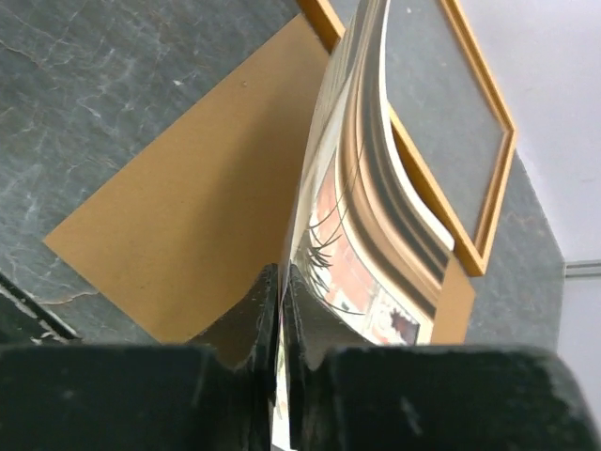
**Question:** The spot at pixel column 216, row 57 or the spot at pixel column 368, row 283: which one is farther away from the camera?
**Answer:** The spot at pixel column 368, row 283

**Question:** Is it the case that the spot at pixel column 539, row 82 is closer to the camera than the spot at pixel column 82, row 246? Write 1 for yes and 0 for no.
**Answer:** 0

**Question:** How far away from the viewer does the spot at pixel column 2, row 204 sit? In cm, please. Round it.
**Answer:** 20 cm

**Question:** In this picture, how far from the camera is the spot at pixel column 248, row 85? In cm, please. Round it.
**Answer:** 32 cm

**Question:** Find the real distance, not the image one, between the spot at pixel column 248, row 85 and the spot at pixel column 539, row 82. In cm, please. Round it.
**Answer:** 60 cm

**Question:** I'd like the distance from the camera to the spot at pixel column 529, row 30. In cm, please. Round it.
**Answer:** 66 cm

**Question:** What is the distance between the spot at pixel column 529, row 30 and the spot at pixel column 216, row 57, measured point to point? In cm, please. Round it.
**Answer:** 59 cm

